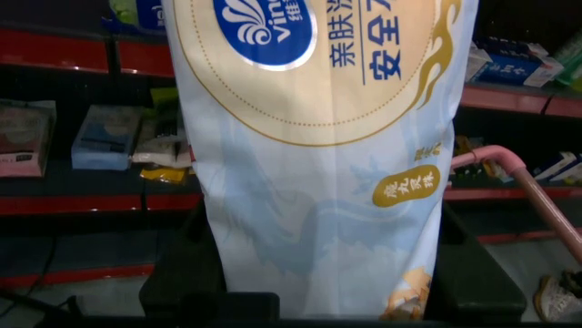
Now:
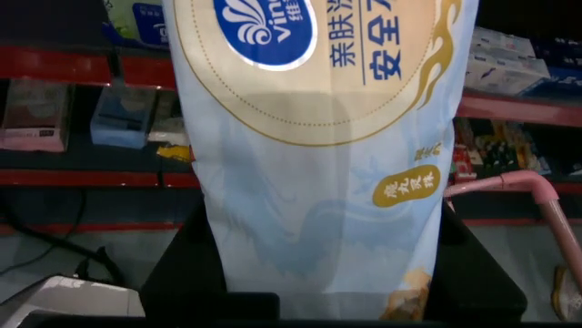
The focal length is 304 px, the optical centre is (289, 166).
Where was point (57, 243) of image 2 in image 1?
[19, 300]
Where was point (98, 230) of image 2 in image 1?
[68, 282]
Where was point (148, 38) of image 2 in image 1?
[146, 23]
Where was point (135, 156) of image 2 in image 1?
[118, 179]
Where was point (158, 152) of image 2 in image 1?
[141, 175]
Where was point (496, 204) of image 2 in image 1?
[476, 221]
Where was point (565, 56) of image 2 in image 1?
[500, 49]
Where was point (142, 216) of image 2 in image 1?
[119, 260]
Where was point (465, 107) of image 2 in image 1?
hidden
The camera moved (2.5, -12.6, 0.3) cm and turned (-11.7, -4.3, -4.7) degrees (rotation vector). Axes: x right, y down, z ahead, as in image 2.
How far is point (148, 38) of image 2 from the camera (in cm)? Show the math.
In image 1: (146, 23)
Lens distortion: small
Without the rotation = (146, 23) rotated by (11.7, 4.3, 4.7) degrees = (172, -68)
Parallax in y = -68 - 38 = -106 px
Pixels from centre = -68 - 166 = -234 px
Depth = (focal length · move down - pixels from centre · move ahead) / parallax = (304 · (-12.6) - (-234) · 0.3) / (-106) = (-3830.4 - (-70.2)) / (-106) = -3760.2 / (-106) = 35.5 cm
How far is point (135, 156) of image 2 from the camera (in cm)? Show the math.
In image 1: (118, 179)
Lens distortion: small
Without the rotation = (118, 179) rotated by (11.7, 4.3, 4.7) degrees = (146, 104)
Parallax in y = 104 - 156 = -52 px
Pixels from centre = 104 - 166 = -62 px
Depth = (focal length · move down - pixels from centre · move ahead) / parallax = (304 · (-12.6) - (-62) · 0.3) / (-52) = (-3830.4 - (-18.6)) / (-52) = -3811.8 / (-52) = 73.3 cm
